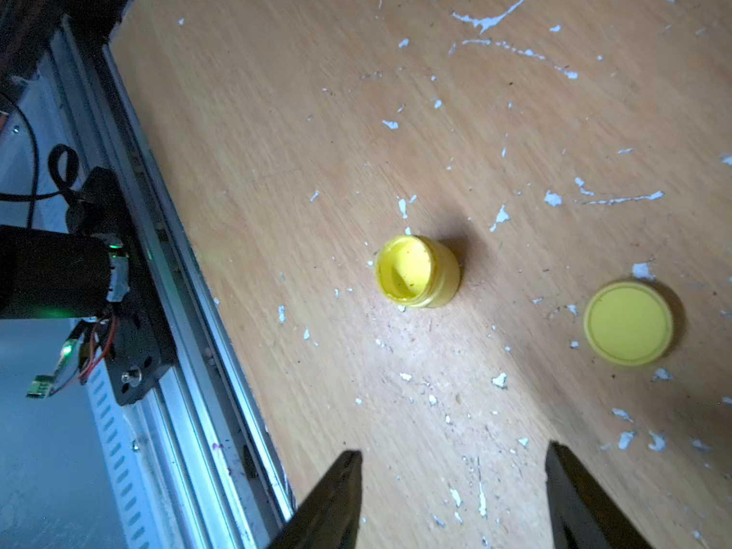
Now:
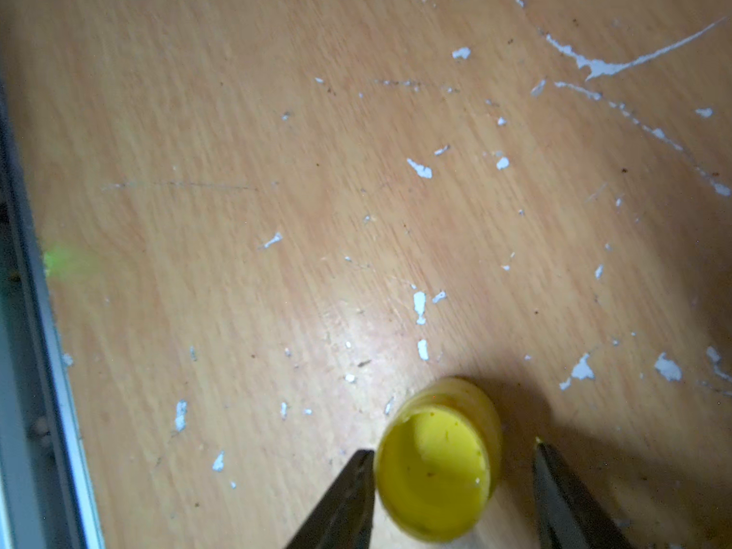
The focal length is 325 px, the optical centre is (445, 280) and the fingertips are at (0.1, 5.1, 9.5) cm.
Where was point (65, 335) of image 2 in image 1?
[213, 288]
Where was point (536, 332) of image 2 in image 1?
[472, 202]
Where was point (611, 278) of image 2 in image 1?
[511, 154]
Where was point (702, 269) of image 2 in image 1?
[566, 130]
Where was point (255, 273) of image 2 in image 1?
[308, 218]
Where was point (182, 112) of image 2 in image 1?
[251, 136]
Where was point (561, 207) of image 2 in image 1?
[476, 119]
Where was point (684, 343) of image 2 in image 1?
[560, 180]
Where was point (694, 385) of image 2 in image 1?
[570, 204]
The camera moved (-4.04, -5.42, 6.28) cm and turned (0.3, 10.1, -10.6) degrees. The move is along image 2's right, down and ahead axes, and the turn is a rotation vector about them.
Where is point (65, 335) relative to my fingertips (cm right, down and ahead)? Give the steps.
Same point in image 1: (213, 288)
Lens distortion: small
With the camera's turn undone = (213, 288) rotated by (-0.3, -10.1, 10.6) degrees = (116, 235)
Parallax in y = 235 − 335 = -100 px
Pixels from centre = 235 − 280 = -45 px
Depth = (focal length × move down − pixels from centre × move ahead) / parallax = (325 × (-5.42) − (-45) × 6.28) / (-100) = (-1761.5 − (-282.6)) / (-100) = -1478.9 / (-100) = 14.8 cm
Right of the camera = (x − centre x) × depth / focal length = (65 − 445) × 14.8 / 325 = -17.3 cm
Down from the camera = (y − centre y) × depth / focal length = (335 − 280) × 14.8 / 325 = 2.5 cm
Offset = (right, down, depth) − fingertips = (-17.3, 2.5, 14.8) − (0.1, 5.1, 9.5) = (-17.4, -2.6, 5.3) cm
Between the fingers? no
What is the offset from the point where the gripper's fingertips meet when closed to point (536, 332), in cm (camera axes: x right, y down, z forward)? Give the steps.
Same point in image 1: (472, 202)
Lens distortion: small, but non-square pixels can throw off triangulation
Depth ≈ 11.0 cm
Right of the camera ≈ 3.1 cm
Down from the camera ≈ 1.6 cm
Offset = (right, down, depth) − fingertips = (3.1, 1.6, 11.0) − (0.1, 5.1, 9.5) = (3.0, -3.5, 1.5) cm
Between the fingers? no
